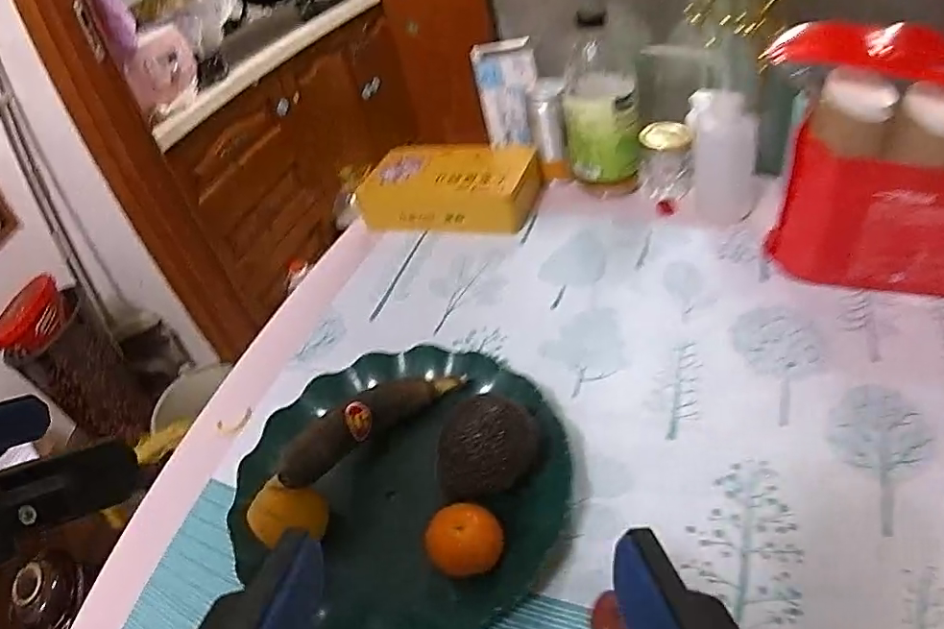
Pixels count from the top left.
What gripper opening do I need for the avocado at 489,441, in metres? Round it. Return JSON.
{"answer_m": 0.06}
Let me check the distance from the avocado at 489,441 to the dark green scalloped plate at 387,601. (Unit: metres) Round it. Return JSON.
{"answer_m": 0.12}
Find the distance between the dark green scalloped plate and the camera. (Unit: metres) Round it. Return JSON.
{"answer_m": 0.35}
